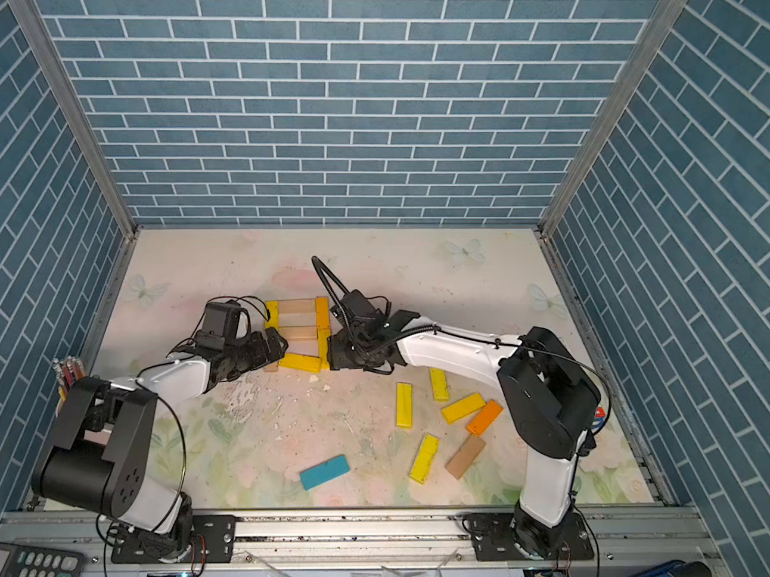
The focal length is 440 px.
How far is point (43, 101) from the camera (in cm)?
89.5
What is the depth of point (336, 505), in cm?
79.3
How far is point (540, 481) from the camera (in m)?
0.594
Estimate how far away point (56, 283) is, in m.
0.928
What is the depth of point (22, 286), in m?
0.827
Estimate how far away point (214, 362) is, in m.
0.682
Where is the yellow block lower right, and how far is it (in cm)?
(421, 466), 82.7 cm
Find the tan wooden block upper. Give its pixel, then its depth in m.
(289, 311), 1.060 m
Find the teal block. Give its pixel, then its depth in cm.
(318, 474), 81.9 cm
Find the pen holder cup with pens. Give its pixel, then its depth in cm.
(69, 369), 77.4 cm
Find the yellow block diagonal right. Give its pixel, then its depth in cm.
(467, 405), 90.5 cm
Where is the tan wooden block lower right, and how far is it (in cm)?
(465, 456), 84.3 cm
